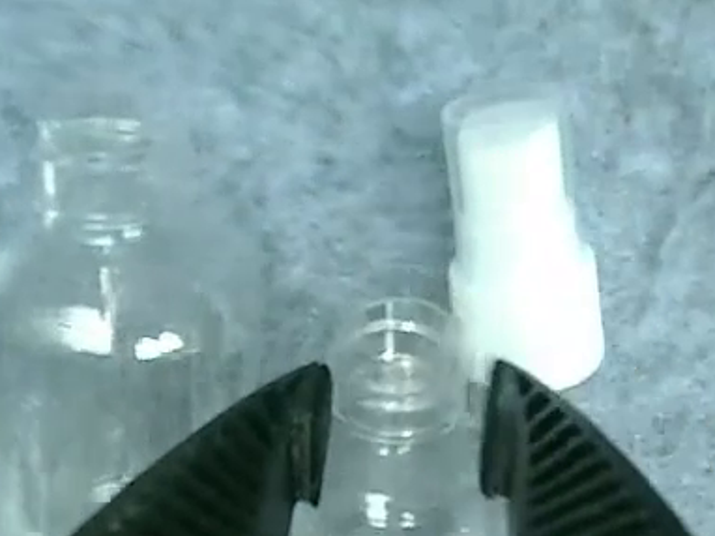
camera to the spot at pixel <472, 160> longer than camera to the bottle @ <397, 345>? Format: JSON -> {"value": false}
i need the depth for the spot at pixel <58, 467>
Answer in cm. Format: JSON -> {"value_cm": 15.9}
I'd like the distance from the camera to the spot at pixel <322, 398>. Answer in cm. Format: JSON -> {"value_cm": 11.8}
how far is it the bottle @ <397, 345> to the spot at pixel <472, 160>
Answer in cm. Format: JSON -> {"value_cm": 3.9}
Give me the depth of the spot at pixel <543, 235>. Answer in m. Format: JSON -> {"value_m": 0.122}
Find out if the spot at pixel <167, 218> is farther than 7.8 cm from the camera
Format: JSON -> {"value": true}
